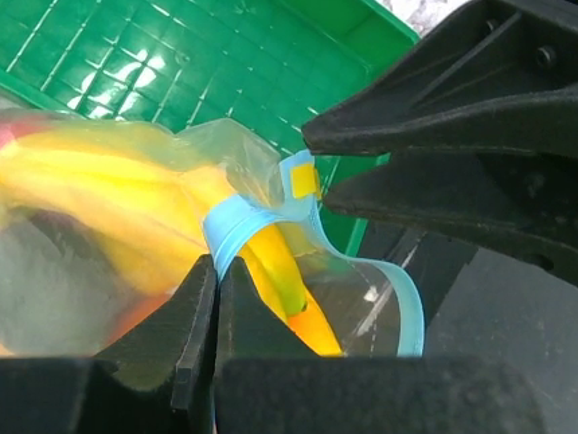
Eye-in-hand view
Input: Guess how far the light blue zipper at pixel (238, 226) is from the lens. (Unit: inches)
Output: About 5.3 in from the camera.
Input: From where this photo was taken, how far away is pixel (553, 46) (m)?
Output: Estimated at 0.156 m.
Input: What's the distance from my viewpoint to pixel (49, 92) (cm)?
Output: Roughly 37.9 cm from the viewpoint.
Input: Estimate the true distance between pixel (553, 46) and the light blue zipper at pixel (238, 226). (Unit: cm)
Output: approx 10.6 cm
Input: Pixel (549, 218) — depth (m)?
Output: Estimated at 0.170 m.
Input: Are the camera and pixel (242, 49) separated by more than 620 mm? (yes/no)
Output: No.
